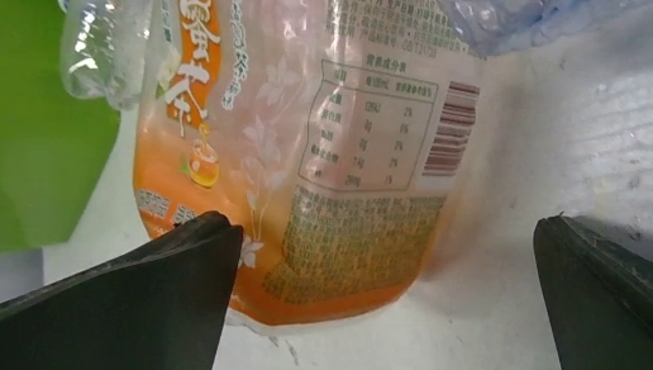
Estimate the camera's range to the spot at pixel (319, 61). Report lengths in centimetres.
12.3
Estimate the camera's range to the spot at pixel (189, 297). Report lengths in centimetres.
12.1
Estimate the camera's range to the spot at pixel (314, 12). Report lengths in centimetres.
12.3
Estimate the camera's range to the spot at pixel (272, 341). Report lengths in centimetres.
27.0
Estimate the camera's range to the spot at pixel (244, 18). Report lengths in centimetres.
13.9
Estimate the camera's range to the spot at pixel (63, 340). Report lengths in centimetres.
7.8
